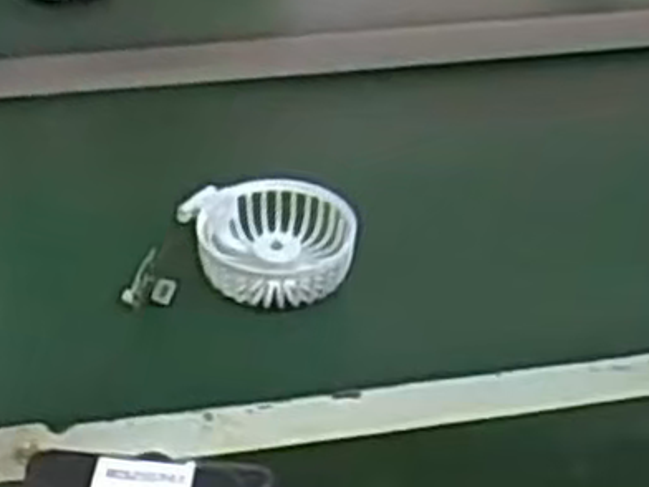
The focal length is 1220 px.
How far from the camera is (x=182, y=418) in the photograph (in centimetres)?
59.0

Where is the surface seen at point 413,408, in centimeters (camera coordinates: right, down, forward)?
(4.3, 7.9, 59.2)

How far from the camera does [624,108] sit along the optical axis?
95.4 cm

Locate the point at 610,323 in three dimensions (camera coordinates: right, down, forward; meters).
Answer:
(0.179, 0.050, 0.770)

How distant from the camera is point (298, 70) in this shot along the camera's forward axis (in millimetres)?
907

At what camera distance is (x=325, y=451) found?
1.867 ft

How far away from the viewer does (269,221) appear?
0.716 metres

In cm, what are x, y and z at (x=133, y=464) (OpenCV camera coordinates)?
(-8.0, 9.3, 51.6)

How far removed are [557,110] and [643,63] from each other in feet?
0.280

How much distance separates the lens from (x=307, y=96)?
917 millimetres

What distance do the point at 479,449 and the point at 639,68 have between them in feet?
1.618

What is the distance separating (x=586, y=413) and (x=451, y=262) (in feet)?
0.788

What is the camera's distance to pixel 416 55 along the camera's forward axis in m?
0.892

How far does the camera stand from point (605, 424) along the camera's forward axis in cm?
58.5

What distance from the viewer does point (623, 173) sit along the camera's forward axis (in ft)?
3.098
